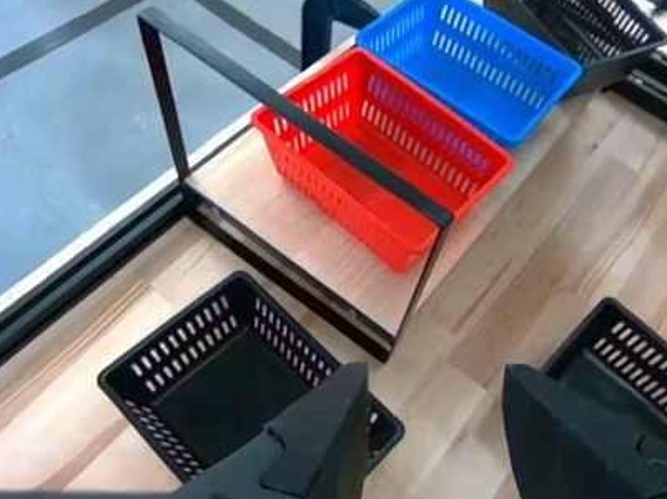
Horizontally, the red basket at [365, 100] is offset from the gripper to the left.
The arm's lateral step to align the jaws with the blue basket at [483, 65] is 6.7 cm right.
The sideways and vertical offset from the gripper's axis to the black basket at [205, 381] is 14.7 cm left and 13.2 cm down.
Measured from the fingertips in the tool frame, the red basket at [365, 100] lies 3.7 cm left, 5.6 cm up and 37.3 cm forward.
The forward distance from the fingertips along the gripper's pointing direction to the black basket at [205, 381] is 24.2 cm.
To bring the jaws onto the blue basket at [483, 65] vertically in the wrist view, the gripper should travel 8.6 cm up.
